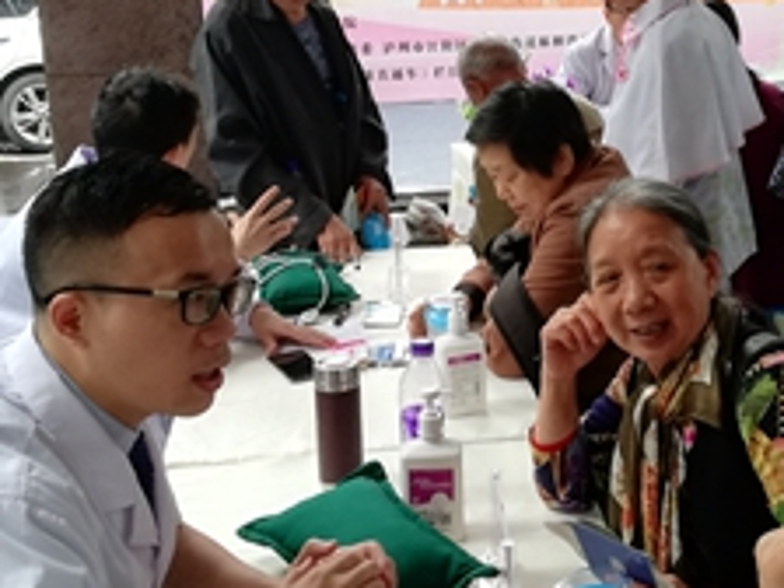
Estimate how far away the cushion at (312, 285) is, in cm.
279.9
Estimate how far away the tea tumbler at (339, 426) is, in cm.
185.3
